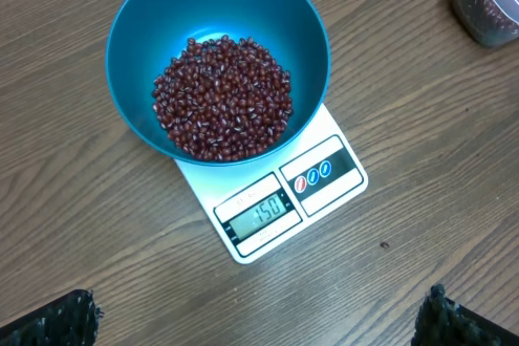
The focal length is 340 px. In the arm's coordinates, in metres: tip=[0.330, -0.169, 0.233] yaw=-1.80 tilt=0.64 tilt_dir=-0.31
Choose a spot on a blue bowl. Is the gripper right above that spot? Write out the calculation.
Blue bowl: pixel (154, 25)
Spot straight below the gripper: (247, 268)
Gap right in the image ~ -0.083 m
Gap up in the image ~ 0.205 m
Image right, in the arm's axes = (cos(yaw), sin(yaw)) = (cos(-1.80), sin(-1.80)) = (-0.227, -0.974)
Image up, in the arm's axes = (-sin(yaw), cos(yaw)) = (0.974, -0.227)
Move = gap right * image right + gap up * image up = -0.083 * (-0.227, -0.974) + 0.205 * (0.974, -0.227) = (0.219, 0.034) m
Goal = tip + move = (0.330, -0.169) + (0.219, 0.034) = (0.549, -0.135) m
Distance to move = sqrt(0.219**2 + 0.034**2) = 0.222 m
Lined up (within 0.02 m)? 0.222 >= 0.02, so no
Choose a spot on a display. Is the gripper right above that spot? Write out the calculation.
Display: pixel (268, 209)
Spot straight below the gripper: (247, 268)
Gap right in the image ~ 0.020 m
Gap up in the image ~ 0.056 m
Image right, in the arm's axes = (cos(yaw), sin(yaw)) = (cos(-1.80), sin(-1.80)) = (-0.227, -0.974)
Image up, in the arm's axes = (-sin(yaw), cos(yaw)) = (0.974, -0.227)
Move = gap right * image right + gap up * image up = 0.020 * (-0.227, -0.974) + 0.056 * (0.974, -0.227) = (0.050, -0.032) m
Goal = tip + move = (0.330, -0.169) + (0.050, -0.032) = (0.380, -0.201) m
Distance to move = sqrt(0.050**2 + (-0.032)**2) = 0.059 m
Lined up (within 0.02 m)? 0.059 >= 0.02, so no
